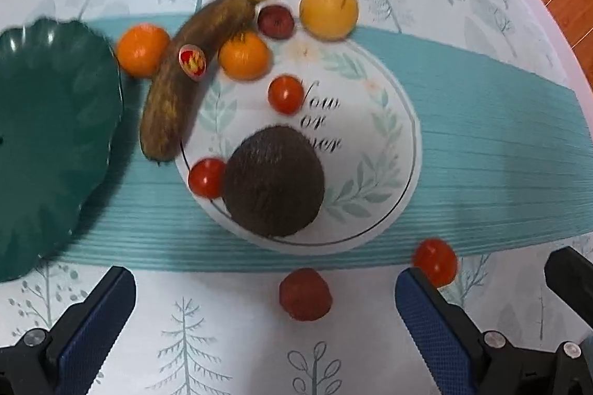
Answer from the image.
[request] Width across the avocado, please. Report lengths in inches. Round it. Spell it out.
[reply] Two inches
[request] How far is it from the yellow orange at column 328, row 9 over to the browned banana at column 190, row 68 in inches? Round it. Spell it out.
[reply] Five inches
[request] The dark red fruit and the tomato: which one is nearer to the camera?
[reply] The tomato
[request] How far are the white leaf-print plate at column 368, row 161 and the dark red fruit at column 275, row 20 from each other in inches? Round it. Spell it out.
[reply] Five inches
